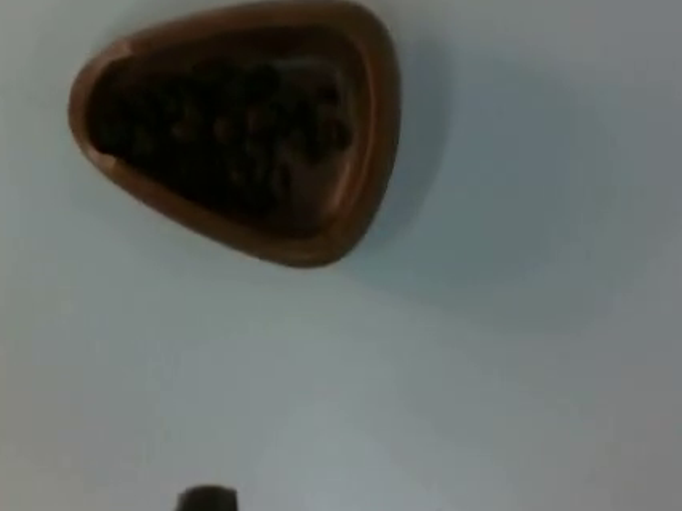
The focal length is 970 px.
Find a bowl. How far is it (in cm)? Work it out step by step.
Position in the image: (330, 45)
Edge pixels: (74, 132), (397, 132)
Apparent size = 397 - 74 = 323 px
True size: about 9.6 cm
Distance from the camera = focal length * true size / apparent size = 970 * 9.6 / 323 = 28.8 cm
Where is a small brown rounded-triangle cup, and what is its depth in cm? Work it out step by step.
Position in the image: (245, 119)
Edge pixels: (74, 132), (397, 132)
Apparent size = 397 - 74 = 323 px
True size: about 9.6 cm
Distance from the camera = focal length * true size / apparent size = 970 * 9.6 / 323 = 28.8 cm
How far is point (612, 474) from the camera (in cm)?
29.7
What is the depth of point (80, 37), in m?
0.31
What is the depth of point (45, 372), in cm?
31.5
